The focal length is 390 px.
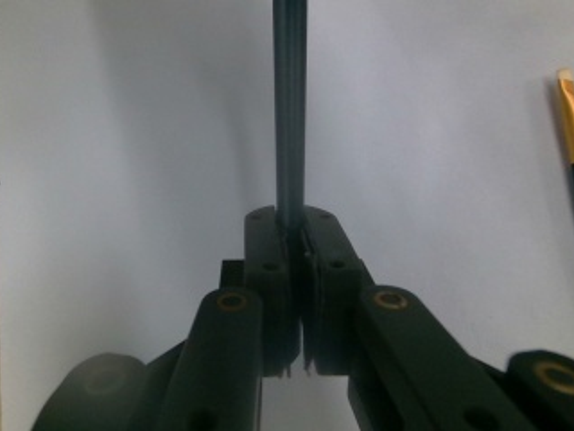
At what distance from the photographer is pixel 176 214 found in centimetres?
16.6

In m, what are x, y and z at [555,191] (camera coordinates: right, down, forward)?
(0.101, -0.009, 0.157)

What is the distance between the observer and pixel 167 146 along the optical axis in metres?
0.175

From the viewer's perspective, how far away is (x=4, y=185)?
17.6 centimetres

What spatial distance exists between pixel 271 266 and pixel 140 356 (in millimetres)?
103

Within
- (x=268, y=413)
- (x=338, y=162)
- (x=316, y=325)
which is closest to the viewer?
(x=316, y=325)

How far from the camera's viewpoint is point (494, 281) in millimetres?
149

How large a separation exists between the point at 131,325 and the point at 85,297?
0.082ft

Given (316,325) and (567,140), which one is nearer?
(316,325)

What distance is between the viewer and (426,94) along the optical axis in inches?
6.77

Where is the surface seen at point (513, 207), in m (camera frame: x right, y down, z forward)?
(0.086, -0.003, 0.156)

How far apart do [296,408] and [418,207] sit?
89 mm

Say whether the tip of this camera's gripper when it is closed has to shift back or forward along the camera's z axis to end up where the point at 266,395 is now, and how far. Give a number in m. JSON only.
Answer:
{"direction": "forward", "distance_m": 0.031}

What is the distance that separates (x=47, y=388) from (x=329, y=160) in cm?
14.9

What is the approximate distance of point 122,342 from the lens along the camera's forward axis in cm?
15.3

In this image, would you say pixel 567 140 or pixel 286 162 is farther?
pixel 567 140

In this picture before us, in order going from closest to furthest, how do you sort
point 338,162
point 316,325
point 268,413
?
point 316,325, point 268,413, point 338,162

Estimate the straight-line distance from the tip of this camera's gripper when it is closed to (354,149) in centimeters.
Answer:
7.1

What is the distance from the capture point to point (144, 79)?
186mm

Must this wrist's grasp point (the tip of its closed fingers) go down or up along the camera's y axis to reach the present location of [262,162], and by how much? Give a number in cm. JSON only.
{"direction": "up", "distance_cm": 2.9}

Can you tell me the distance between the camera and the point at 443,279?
0.150 meters

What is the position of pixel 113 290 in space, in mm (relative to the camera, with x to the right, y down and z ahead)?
(-73, 31, 158)

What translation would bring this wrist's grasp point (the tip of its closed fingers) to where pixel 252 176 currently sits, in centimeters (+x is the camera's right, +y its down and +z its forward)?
(-1.4, -2.3, 5.5)

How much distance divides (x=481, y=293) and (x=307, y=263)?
94mm

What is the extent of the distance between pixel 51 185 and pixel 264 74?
0.113m

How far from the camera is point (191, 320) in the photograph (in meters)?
0.153

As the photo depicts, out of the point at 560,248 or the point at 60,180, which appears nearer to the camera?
the point at 560,248
